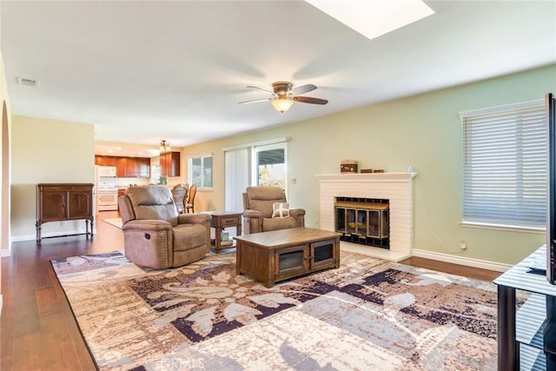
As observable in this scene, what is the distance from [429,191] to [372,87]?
1687 mm

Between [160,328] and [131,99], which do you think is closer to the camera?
[160,328]

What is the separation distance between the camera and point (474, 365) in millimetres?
1753

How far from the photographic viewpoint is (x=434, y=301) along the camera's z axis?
269 centimetres

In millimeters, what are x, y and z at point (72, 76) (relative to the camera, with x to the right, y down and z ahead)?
(-2406, -1272, 3506)

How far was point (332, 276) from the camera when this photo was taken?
3.38 metres

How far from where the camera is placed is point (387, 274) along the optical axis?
3492 mm

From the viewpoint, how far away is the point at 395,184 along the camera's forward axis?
4566 millimetres

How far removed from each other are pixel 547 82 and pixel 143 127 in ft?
22.4

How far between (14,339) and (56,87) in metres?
3.12

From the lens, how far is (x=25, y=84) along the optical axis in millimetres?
3723

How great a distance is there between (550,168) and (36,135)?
734 cm

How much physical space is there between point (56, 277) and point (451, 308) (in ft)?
13.5

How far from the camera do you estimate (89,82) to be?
3.72 meters

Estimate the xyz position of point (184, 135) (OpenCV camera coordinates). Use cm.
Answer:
(-247, -131, 791)

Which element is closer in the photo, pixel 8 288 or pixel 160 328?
pixel 160 328

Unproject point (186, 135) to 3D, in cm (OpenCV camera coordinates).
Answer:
(-238, -131, 779)

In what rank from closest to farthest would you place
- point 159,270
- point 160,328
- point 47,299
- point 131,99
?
point 160,328 → point 47,299 → point 159,270 → point 131,99

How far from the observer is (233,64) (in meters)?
3.17

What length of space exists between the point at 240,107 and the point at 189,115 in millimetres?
1202

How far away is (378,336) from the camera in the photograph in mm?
2070

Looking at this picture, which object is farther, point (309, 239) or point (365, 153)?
point (365, 153)

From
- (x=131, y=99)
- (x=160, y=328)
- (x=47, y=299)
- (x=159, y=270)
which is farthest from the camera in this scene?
(x=131, y=99)
